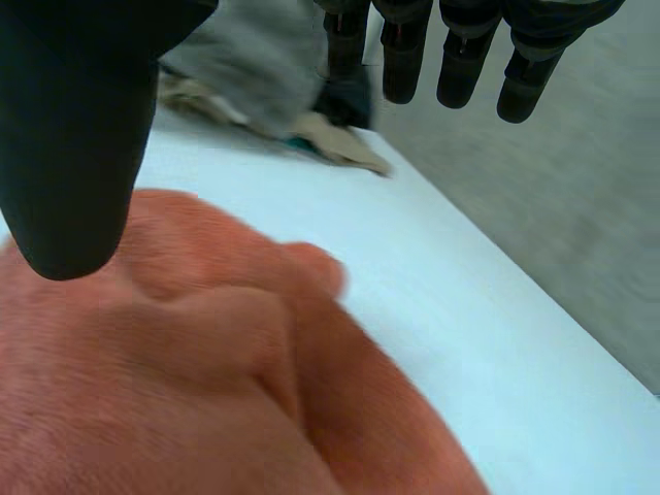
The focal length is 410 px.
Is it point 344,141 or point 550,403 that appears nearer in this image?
point 550,403

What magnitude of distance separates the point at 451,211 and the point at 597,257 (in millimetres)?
221

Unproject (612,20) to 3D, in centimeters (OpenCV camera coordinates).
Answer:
(40.4, -31.7, 57.0)

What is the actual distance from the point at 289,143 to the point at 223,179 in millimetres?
170

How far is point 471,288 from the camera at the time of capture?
1.696ft

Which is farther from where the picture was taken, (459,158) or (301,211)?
(459,158)

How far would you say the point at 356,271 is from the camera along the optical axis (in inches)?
16.62

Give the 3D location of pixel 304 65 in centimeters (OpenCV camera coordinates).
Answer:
(-2.9, -23.5, 53.3)

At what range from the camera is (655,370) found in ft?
1.766

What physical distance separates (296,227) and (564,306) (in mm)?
455

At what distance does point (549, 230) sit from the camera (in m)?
0.637

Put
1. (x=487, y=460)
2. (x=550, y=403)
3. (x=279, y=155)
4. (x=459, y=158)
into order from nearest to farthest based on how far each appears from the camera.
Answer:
(x=487, y=460) < (x=550, y=403) < (x=279, y=155) < (x=459, y=158)

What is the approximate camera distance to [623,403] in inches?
18.68

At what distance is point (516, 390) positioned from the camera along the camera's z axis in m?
0.396

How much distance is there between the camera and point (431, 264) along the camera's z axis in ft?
1.686

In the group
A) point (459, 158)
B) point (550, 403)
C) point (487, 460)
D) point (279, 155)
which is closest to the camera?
point (487, 460)

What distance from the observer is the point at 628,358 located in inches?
22.08

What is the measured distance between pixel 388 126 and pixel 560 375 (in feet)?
1.981

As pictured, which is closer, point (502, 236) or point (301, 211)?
point (301, 211)

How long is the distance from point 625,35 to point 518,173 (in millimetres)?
228

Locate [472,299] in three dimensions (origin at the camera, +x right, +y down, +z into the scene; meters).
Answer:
(0.178, 0.068, 0.494)

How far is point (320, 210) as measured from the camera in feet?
1.580

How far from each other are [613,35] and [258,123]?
515 mm
